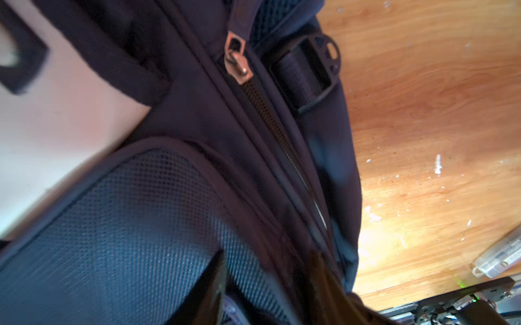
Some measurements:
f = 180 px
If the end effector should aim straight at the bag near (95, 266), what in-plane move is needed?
Left: 87 millimeters, down: 2 millimeters.

